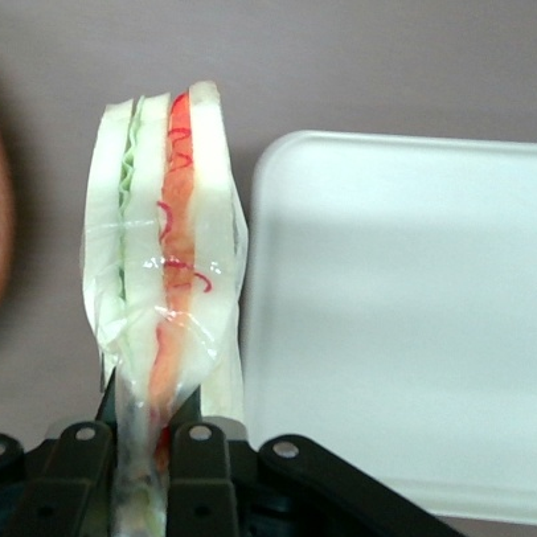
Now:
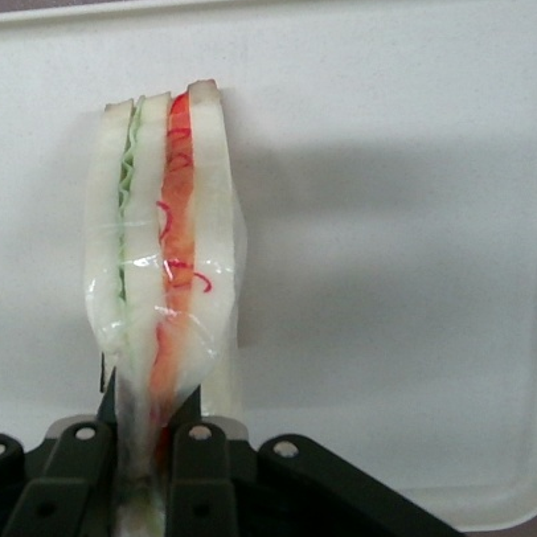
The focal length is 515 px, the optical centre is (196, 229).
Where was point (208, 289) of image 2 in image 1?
moved
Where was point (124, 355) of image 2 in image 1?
moved
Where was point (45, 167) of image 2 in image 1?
[467, 234]
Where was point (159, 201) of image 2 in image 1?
moved
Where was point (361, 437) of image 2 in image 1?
out of view
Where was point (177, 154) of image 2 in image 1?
moved
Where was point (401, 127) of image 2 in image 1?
out of view
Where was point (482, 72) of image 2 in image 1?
out of view
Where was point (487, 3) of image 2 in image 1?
out of view
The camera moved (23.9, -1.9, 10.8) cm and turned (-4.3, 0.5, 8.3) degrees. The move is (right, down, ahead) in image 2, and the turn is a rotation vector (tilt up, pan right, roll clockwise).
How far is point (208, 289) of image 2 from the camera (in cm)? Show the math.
Match in image 1: it moved, so can't triangulate
Depth ≈ 15.4 cm
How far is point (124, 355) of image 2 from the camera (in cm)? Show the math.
Match in image 1: it moved, so can't triangulate
Depth ≈ 14.6 cm
